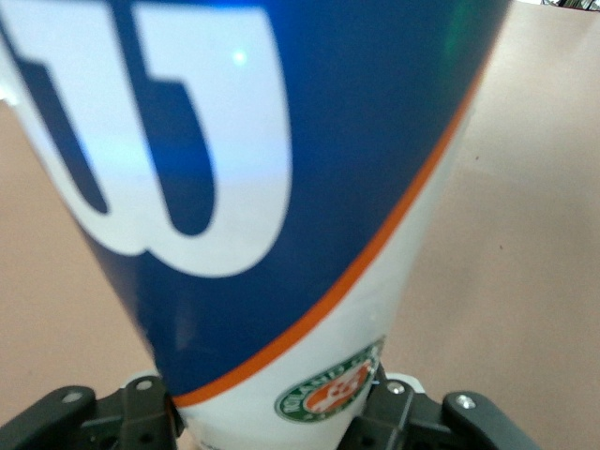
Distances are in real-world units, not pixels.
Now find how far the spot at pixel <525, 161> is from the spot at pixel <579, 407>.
About 24.6cm
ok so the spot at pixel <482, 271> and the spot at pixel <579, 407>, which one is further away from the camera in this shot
The spot at pixel <482, 271>
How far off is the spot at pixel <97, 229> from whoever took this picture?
About 6.3cm
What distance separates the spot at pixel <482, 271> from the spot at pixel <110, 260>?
About 25.2cm
